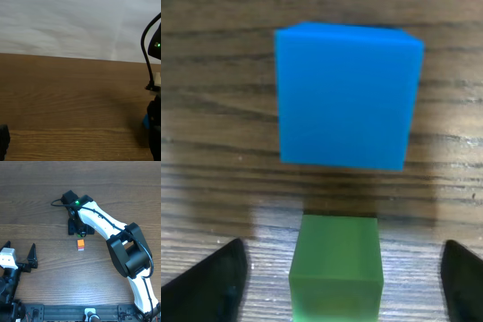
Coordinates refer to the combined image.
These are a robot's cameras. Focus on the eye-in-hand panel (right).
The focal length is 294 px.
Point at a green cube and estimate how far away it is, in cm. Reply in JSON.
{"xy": [337, 268], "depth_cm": 8.2}
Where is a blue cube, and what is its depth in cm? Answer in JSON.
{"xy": [350, 94], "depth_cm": 5.4}
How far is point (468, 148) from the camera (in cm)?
8.9
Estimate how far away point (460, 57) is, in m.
0.077
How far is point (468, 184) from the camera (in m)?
0.095
